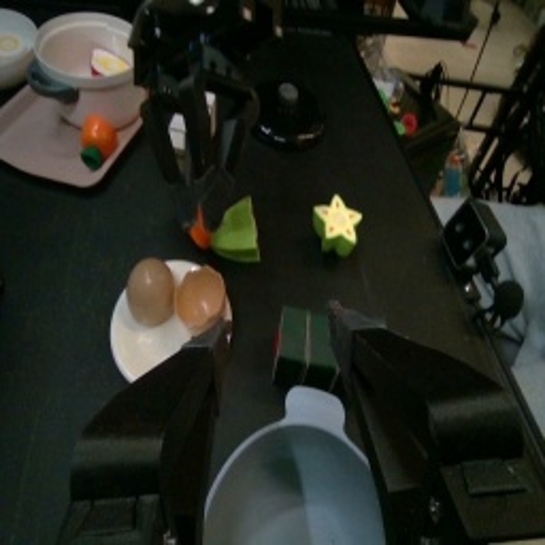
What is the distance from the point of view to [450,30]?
59.9cm

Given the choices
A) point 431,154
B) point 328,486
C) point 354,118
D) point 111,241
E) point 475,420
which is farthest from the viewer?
point 431,154

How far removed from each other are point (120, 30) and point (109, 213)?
18.6 cm

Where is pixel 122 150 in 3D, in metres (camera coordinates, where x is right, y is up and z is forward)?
(-0.160, 0.099, 0.350)

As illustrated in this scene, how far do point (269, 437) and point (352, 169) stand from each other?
0.272 meters

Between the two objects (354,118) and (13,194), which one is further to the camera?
(354,118)

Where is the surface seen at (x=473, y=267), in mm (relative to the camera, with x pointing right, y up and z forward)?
(184, 6, 305)

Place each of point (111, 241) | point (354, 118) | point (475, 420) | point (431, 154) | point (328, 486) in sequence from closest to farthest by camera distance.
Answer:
1. point (475, 420)
2. point (328, 486)
3. point (111, 241)
4. point (354, 118)
5. point (431, 154)

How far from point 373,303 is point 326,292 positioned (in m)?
0.043

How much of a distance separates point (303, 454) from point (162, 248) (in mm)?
187

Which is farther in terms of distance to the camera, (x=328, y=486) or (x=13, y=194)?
(x=13, y=194)

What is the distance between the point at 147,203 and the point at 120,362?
136 millimetres

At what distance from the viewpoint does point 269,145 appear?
39.3 cm

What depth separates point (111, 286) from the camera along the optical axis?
28.2cm

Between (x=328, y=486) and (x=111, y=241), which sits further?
(x=111, y=241)

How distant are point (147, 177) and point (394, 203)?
26.7 centimetres

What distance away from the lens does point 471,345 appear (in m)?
0.293

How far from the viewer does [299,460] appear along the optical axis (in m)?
0.206

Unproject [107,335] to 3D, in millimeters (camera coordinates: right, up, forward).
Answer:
(-131, -36, 261)

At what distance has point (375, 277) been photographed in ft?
1.041

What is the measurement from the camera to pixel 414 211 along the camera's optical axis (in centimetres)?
36.6

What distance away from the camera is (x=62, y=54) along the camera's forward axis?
14.75 inches

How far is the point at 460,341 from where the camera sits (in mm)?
294
